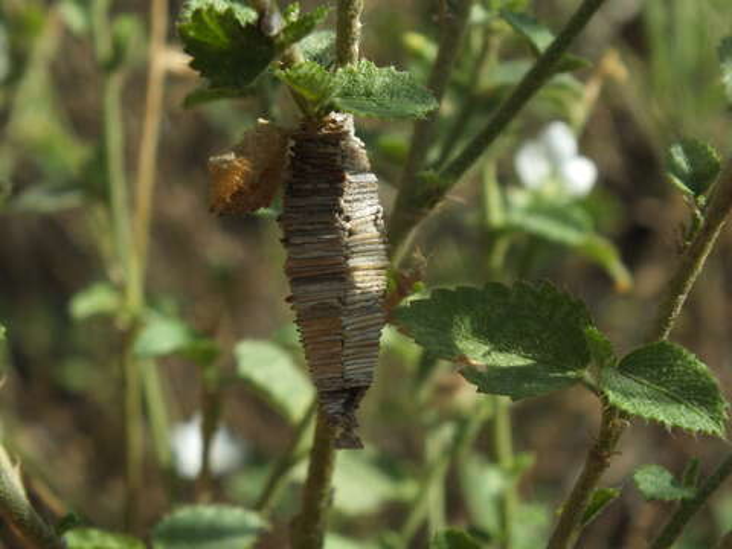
Relative to the camera, the blurry white flower in background at (x=555, y=162) sits at a depth of 24.5 centimeters.
Relative to the camera, the bagworm moth case at (x=334, y=264) sits at a depth of 15.1 centimeters.
Relative to the camera, the green leaf at (x=504, y=336) sits at a depth of 15.6 centimeters.
Relative to the camera, the dried brown leaf at (x=249, y=171) sits at a depth of 15.1 centimeters.
Relative to the camera, the point at (x=436, y=308) sits at a depth of 15.8 centimeters.
Relative to the camera, the point at (x=392, y=83) sits at a depth of 14.8 centimeters.
The depth of the point at (x=514, y=337) is 15.6 centimeters.
